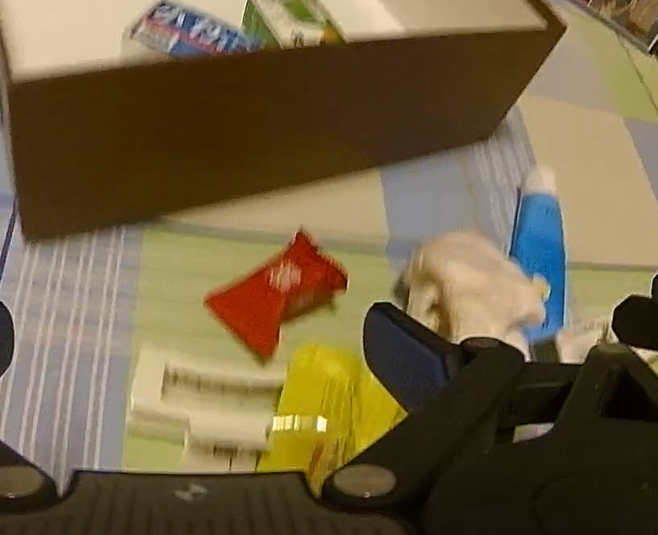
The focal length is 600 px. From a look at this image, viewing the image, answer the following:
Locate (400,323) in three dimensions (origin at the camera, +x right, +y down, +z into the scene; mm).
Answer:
(16, 13, 134)

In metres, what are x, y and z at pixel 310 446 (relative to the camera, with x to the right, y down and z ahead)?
(-0.005, 0.081, 0.263)

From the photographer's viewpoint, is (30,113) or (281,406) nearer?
(30,113)

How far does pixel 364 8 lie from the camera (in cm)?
49.0

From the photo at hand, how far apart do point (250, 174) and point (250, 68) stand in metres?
0.088

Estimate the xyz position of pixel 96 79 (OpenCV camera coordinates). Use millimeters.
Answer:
(-87, -71, 207)

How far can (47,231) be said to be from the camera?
28.4 cm

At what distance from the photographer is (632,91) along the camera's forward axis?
1.950 feet

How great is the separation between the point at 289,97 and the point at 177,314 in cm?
12.3

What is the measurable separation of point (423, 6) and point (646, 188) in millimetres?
269

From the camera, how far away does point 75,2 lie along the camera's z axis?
0.379 meters

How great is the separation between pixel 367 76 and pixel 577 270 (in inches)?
9.13

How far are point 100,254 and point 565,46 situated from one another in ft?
1.728

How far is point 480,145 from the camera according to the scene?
0.450 metres

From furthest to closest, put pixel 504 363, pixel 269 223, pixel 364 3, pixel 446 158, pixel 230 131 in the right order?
pixel 364 3, pixel 446 158, pixel 269 223, pixel 230 131, pixel 504 363

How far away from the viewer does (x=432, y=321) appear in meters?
0.320

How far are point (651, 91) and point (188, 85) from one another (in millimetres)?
595

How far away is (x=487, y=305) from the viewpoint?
0.305 m

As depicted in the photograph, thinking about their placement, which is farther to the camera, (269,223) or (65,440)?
(269,223)

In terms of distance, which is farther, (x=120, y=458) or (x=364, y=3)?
(x=364, y=3)

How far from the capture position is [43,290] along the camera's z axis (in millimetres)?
280

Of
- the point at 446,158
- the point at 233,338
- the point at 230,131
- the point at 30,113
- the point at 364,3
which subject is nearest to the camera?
the point at 30,113

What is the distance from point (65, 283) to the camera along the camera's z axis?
0.286 m
